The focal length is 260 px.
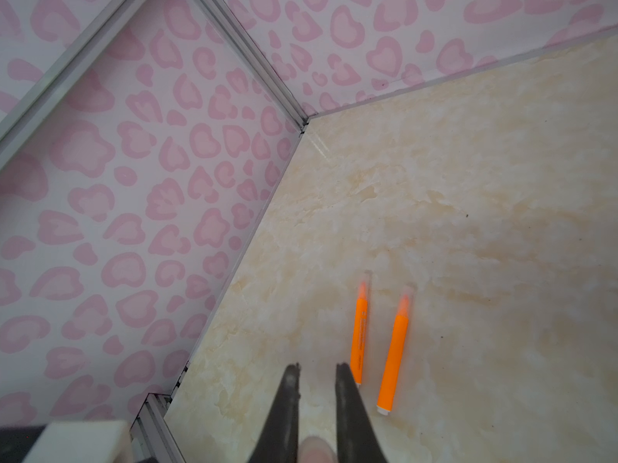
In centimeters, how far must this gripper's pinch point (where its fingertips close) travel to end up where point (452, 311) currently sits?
24.9

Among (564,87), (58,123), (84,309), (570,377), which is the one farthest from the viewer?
(84,309)

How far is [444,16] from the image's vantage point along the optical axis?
1.342ft

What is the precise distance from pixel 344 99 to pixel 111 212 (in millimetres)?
550

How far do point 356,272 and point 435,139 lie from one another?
9.27 inches

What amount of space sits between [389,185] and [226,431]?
44.0 centimetres

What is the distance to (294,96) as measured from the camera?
704 millimetres

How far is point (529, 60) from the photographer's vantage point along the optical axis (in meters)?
0.37

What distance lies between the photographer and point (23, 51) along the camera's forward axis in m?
0.40

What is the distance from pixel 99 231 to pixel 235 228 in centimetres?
26.8

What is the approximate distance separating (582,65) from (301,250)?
456 millimetres

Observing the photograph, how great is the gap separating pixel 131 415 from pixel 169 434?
0.497 ft

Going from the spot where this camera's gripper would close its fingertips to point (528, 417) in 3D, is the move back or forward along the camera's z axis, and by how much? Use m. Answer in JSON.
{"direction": "forward", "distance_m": 0.119}

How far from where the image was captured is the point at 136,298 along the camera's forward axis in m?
0.54

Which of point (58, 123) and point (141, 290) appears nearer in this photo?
point (58, 123)

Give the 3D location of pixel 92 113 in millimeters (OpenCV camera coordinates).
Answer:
(-376, -192, 461)

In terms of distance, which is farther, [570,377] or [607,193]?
[607,193]

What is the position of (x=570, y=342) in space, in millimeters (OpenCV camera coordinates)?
(226, 89, 218)

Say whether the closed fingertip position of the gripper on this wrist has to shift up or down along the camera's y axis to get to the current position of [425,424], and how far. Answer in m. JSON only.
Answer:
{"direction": "down", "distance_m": 0.128}

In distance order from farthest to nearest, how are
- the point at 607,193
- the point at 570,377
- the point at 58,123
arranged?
1. the point at 58,123
2. the point at 607,193
3. the point at 570,377

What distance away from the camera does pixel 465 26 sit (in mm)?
408

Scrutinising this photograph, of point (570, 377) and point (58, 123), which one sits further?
point (58, 123)

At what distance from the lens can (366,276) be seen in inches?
14.54

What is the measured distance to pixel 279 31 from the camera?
0.56 m

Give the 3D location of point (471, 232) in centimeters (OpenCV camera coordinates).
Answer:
(19.8, 0.1, 31.0)

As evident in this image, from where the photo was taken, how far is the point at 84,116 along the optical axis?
455 mm

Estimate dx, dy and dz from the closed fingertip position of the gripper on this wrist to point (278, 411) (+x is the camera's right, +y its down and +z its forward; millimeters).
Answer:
(-9, -5, -23)
